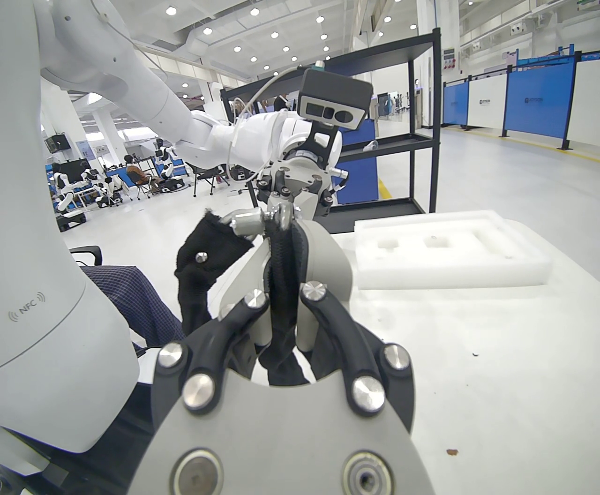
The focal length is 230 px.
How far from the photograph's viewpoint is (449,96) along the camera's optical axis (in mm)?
3994

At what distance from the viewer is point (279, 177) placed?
24.0cm

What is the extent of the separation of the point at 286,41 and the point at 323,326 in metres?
7.098

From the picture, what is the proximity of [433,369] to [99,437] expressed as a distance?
47.1 cm

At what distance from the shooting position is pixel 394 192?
2.268 m

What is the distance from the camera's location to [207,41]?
16.279 feet

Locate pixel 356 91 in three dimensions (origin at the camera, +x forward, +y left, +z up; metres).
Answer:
(0.199, -0.061, 0.139)

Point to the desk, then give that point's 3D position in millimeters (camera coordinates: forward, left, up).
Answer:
(468, 338), at (289, -243, -131)

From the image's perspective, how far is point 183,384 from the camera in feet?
0.211

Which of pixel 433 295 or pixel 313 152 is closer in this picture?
pixel 313 152

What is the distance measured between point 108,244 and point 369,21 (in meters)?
6.739

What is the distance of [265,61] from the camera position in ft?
17.780

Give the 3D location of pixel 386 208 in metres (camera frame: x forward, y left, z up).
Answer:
(1.143, -0.494, 0.173)

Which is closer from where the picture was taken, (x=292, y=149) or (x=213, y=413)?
(x=213, y=413)

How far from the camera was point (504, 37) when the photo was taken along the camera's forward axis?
11.129ft

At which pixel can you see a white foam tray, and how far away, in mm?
(451, 261), 365 mm

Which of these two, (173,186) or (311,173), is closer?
(311,173)

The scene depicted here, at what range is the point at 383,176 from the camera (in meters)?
2.821

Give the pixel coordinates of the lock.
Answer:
(244,221)

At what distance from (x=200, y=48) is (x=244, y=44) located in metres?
1.068
